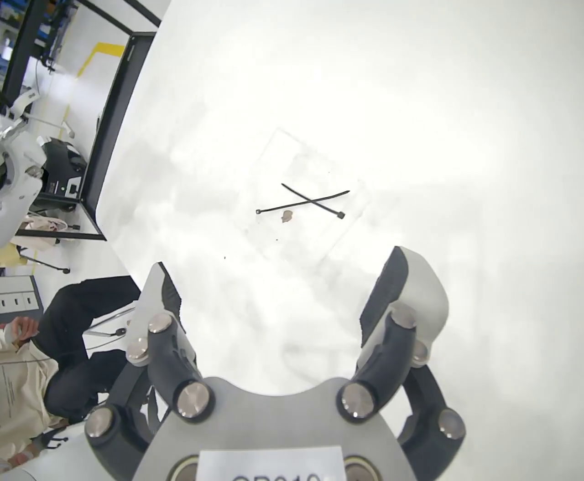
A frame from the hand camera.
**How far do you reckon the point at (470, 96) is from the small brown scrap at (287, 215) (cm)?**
18.4 cm

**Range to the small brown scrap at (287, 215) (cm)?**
22.9 cm

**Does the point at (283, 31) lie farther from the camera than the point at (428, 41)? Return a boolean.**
True

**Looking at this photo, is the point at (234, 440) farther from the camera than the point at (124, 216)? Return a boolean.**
False

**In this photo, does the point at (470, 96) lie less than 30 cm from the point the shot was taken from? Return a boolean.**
True

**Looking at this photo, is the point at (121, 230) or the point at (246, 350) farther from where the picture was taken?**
The point at (121, 230)

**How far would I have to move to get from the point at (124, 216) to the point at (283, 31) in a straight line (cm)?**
38.1 cm

